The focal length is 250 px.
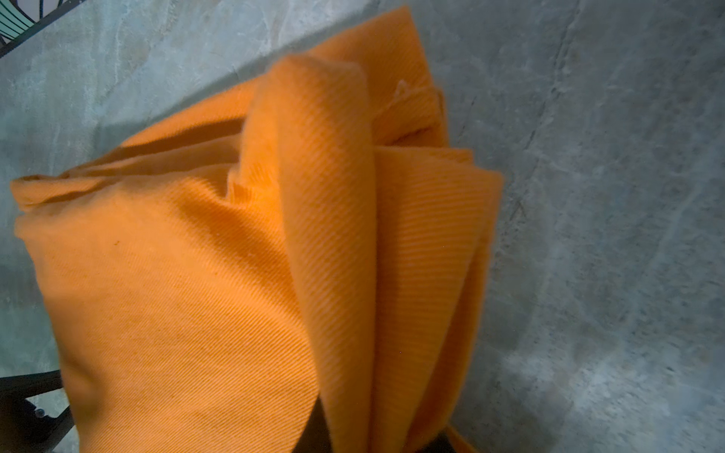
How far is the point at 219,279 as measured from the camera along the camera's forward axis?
0.341 feet

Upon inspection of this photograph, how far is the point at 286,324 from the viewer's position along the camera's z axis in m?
0.100

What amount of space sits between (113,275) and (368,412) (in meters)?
0.162

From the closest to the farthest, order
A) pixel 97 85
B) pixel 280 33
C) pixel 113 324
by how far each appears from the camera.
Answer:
pixel 280 33, pixel 113 324, pixel 97 85

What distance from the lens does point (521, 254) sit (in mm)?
95

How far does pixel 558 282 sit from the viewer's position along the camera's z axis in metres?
0.091

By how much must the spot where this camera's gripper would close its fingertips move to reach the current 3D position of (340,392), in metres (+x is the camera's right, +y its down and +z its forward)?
(-0.006, -0.013, -0.035)

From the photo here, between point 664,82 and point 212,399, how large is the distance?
0.205 meters

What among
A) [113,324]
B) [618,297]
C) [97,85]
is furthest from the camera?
[97,85]

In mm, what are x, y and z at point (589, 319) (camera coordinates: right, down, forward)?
(79, 31, 89)

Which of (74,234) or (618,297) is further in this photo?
(74,234)

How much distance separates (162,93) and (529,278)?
0.682 feet

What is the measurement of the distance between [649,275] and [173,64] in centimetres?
23.4

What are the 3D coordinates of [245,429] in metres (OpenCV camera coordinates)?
(-0.053, 0.084, 0.112)

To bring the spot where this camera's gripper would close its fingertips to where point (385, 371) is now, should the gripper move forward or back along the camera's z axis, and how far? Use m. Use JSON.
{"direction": "back", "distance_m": 0.031}

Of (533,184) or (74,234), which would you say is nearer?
(533,184)

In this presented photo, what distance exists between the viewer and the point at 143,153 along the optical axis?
0.465 feet

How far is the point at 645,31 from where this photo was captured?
0.079 meters

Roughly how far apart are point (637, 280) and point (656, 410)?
4.2 cm

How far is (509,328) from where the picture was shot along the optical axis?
9.8 cm

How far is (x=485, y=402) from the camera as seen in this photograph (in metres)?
0.103

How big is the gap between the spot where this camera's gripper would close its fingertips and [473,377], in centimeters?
4.5

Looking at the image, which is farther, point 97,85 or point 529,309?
point 97,85

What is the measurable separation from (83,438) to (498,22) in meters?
0.296

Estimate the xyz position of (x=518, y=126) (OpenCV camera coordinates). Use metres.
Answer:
(0.055, -0.033, 0.092)

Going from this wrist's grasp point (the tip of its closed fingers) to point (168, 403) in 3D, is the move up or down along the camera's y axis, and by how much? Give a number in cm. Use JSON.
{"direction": "down", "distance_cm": 3.4}

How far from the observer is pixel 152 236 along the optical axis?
0.120m
